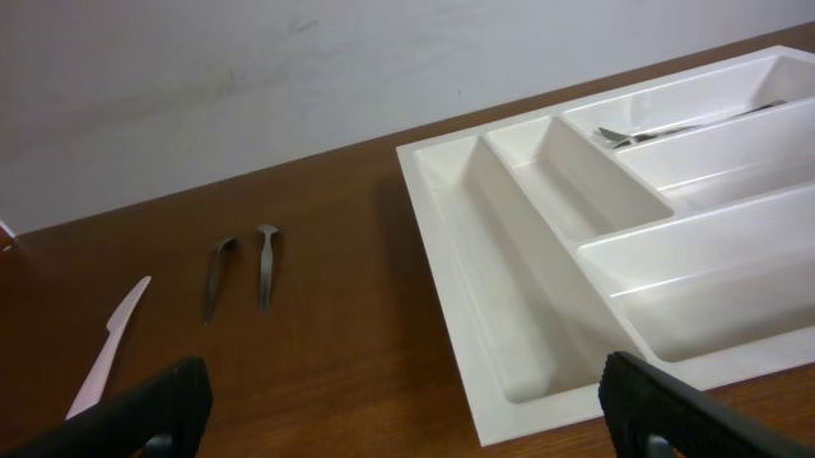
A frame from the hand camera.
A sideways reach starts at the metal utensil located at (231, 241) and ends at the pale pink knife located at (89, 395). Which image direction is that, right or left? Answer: left
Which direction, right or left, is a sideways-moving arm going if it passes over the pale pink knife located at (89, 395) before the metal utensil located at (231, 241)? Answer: right
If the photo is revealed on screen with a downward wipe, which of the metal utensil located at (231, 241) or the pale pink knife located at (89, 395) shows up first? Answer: the metal utensil
